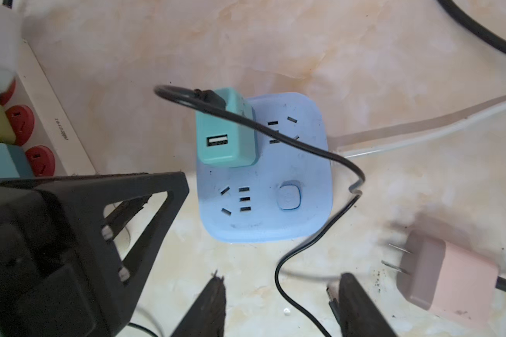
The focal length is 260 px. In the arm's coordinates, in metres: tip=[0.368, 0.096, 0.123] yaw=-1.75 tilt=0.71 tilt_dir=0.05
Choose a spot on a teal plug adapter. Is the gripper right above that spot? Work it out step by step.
Teal plug adapter: at (227, 143)
Going straight down, the gripper lands at: (309, 247)
Offset right in the picture ≈ -0.038 m
Offset up in the picture ≈ 0.060 m
Picture right, in the arm's axes = (cos(yaw), sin(yaw)) = (cos(-1.75), sin(-1.75)) = (-0.178, -0.984)
Picture up, in the arm's axes = (-sin(yaw), cos(yaw)) = (0.984, -0.178)
Move = offset right × picture right + offset up × picture up = -0.038 × (-0.178, -0.984) + 0.060 × (0.984, -0.178) = (0.066, 0.027) m
New position = tip + move = (0.368, 0.096) + (0.066, 0.027) = (0.434, 0.123) m
Distance to move = √(0.066² + 0.027²) = 0.071 m
Lined up (within 0.02 m)? 0.071 ≥ 0.02, so no
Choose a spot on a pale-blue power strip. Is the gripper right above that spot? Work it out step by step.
Pale-blue power strip: at (266, 201)
Going straight down, the gripper lands at: (309, 247)
Offset right in the picture ≈ -0.027 m
Offset up in the picture ≈ 0.032 m
Picture right, in the arm's axes = (cos(yaw), sin(yaw)) = (cos(-1.75), sin(-1.75)) = (-0.178, -0.984)
Picture up, in the arm's axes = (-sin(yaw), cos(yaw)) = (0.984, -0.178)
Move = offset right × picture right + offset up × picture up = -0.027 × (-0.178, -0.984) + 0.032 × (0.984, -0.178) = (0.036, 0.021) m
New position = tip + move = (0.368, 0.096) + (0.036, 0.021) = (0.404, 0.117) m
Distance to move = √(0.036² + 0.021²) = 0.042 m
Lined up (within 0.02 m)? 0.042 ≥ 0.02, so no
